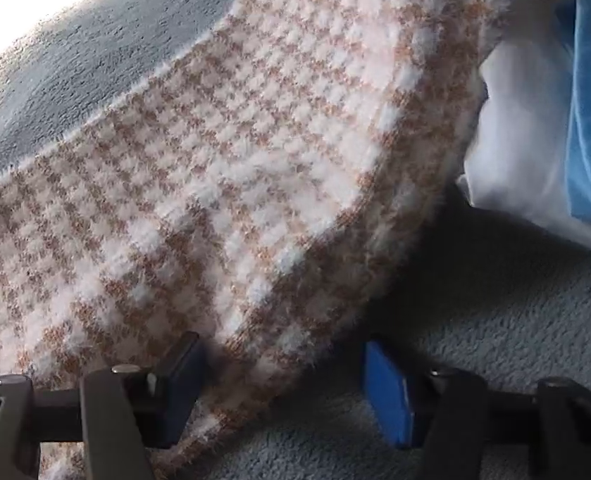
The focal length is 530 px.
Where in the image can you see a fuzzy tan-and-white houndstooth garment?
[280,110]

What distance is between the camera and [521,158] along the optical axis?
155mm

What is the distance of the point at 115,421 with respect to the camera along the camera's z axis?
82 mm

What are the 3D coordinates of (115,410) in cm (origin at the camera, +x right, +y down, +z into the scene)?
(-3.1, 3.0, 8.6)

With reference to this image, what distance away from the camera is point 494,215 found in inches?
6.04

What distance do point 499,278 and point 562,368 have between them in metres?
0.03

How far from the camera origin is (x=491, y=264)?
5.53 inches

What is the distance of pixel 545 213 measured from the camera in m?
0.15

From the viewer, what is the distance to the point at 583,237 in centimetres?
14.0

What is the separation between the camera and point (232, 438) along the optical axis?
125 mm

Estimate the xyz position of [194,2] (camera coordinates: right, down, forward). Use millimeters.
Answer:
(-55, -130, 268)

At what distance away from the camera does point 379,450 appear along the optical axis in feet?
0.38
